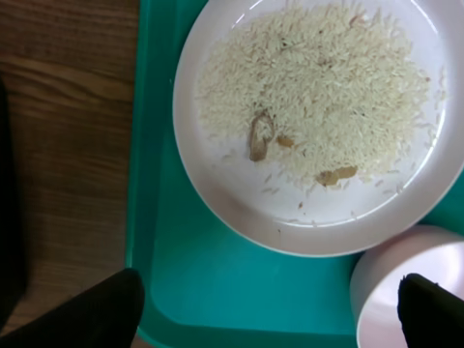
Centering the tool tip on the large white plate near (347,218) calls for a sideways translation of 0.05 metres to the right.
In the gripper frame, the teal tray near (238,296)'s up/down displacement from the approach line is 0.12 metres down.
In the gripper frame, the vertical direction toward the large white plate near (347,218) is down.
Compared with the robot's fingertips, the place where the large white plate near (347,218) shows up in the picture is higher.
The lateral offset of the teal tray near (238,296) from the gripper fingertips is 0.03 metres to the left.
